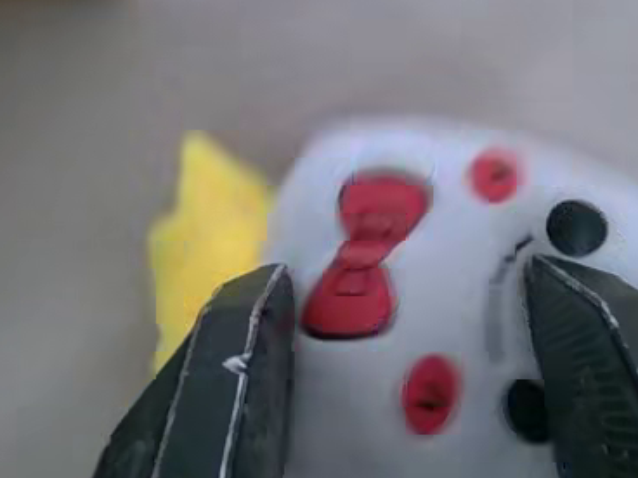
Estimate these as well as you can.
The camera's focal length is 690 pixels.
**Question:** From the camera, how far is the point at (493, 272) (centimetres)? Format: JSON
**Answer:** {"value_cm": 10.1}

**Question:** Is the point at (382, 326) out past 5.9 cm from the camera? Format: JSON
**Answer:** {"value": true}

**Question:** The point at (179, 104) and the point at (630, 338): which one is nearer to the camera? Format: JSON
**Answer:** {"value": "point at (630, 338)"}

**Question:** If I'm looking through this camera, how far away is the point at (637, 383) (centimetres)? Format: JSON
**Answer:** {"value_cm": 6.5}

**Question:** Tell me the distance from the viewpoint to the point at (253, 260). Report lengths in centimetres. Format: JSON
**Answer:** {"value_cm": 12.2}

